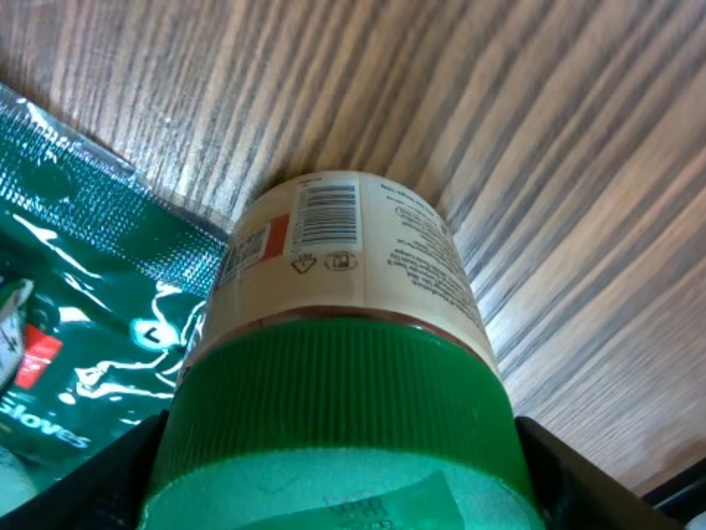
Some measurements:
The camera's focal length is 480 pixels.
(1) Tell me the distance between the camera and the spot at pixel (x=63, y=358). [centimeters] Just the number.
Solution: 15.4
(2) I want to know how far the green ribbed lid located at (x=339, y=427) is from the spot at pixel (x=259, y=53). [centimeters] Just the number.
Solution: 8.8
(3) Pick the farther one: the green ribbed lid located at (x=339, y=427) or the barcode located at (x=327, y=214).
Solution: barcode
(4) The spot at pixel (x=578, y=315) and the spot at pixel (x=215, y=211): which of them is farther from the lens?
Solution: spot at pixel (x=578, y=315)
